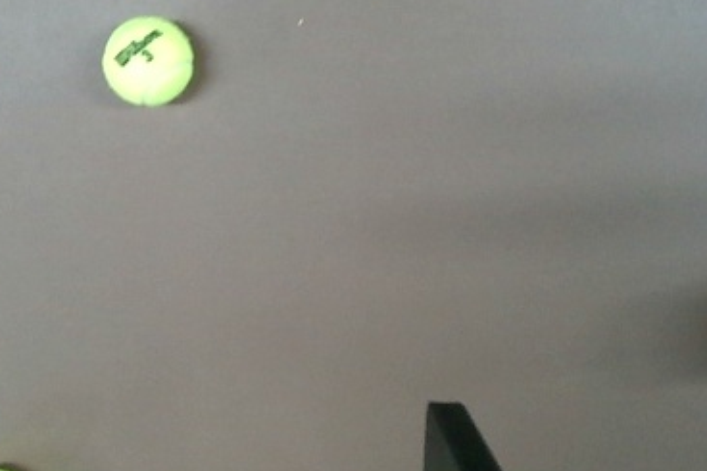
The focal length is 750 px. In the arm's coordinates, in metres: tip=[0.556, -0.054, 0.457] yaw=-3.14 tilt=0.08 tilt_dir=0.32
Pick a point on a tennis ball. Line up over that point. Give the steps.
Tennis ball: at (146, 56)
Going straight down, the gripper lands at: (281, 174)
Gap right in the picture: about -0.097 m
Gap up in the picture: about 0.097 m
Picture right, in the arm's axes = (cos(yaw), sin(yaw)) = (cos(-3.14), sin(-3.14)) = (-1.000, -0.002)
Picture up, in the arm's axes = (-sin(yaw), cos(yaw)) = (0.002, -1.000)
Move = gap right * picture right + gap up * picture up = -0.097 * (-1.000, -0.002) + 0.097 * (0.002, -1.000) = (0.097, -0.097) m
New position = tip + move = (0.556, -0.054) + (0.097, -0.097) = (0.653, -0.151) m
Length of the move = sqrt(0.097^2 + (-0.097)^2) = 0.137 m
Lined up before the move (within 0.02 m)? 0.137 >= 0.02, so no
